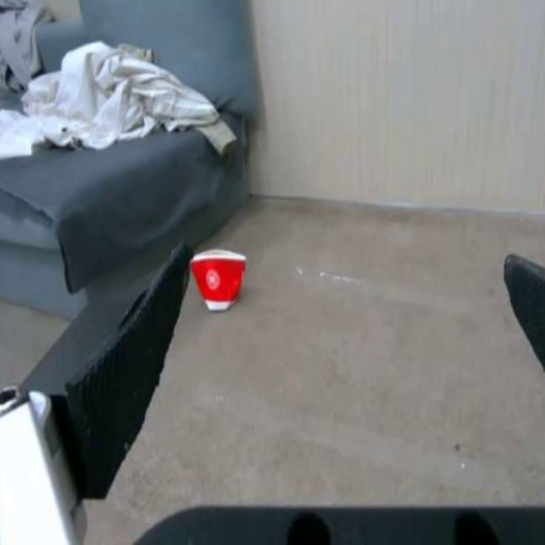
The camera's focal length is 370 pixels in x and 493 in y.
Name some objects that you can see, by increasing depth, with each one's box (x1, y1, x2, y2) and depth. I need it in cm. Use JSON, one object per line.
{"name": "red paper cup", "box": [191, 250, 246, 312], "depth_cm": 93.5}
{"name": "gray cushion", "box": [80, 0, 257, 117], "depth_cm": 120.8}
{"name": "gray cushion", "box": [36, 22, 89, 72], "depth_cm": 142.1}

